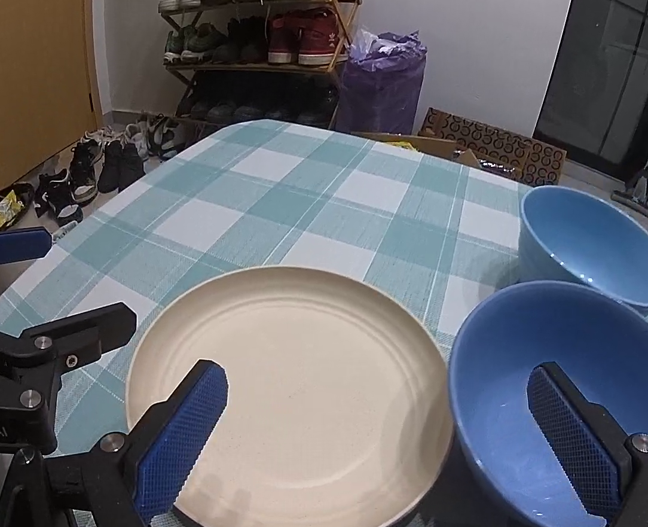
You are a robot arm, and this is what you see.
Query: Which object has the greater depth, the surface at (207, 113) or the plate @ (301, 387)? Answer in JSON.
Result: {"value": "surface at (207, 113)"}
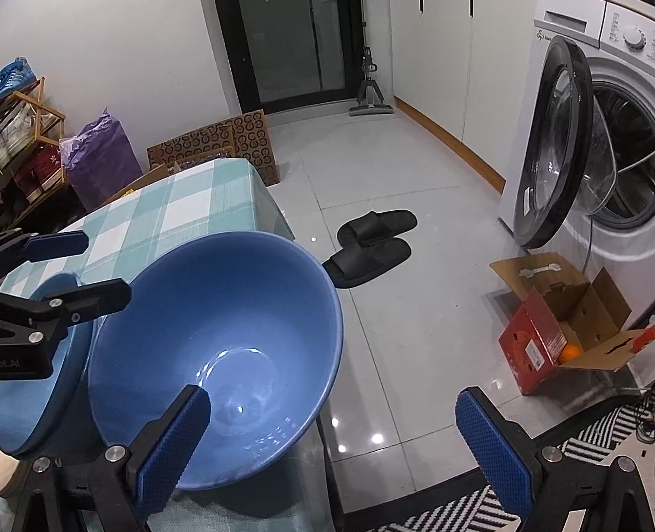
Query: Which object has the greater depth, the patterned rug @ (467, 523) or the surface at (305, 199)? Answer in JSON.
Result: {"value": "surface at (305, 199)"}
